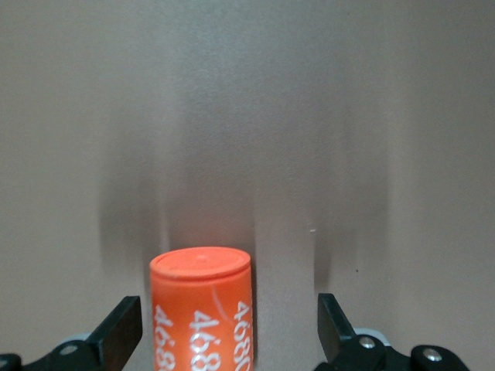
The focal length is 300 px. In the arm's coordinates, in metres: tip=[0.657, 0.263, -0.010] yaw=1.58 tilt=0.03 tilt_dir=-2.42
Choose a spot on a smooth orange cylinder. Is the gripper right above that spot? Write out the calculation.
Smooth orange cylinder: at (202, 294)
Where the gripper would land: (231, 302)
Gap right in the image ≈ -0.006 m
Gap up in the image ≈ 0.026 m
Image right, in the arm's axes = (cos(yaw), sin(yaw)) = (cos(1.58), sin(1.58)) = (-0.009, 1.000)
Image up, in the arm's axes = (-sin(yaw), cos(yaw)) = (-1.000, -0.009)
Move = gap right × image right + gap up × image up = -0.006 × (-0.009, 1.000) + 0.026 × (-1.000, -0.009) = (-0.026, -0.006) m
New position = tip + move = (0.657, 0.263) + (-0.026, -0.006) = (0.631, 0.257) m
Distance to move = √((-0.026)² + (-0.006)²) = 0.027 m
Lined up (within 0.02 m)? 0.027 ≥ 0.02, so no
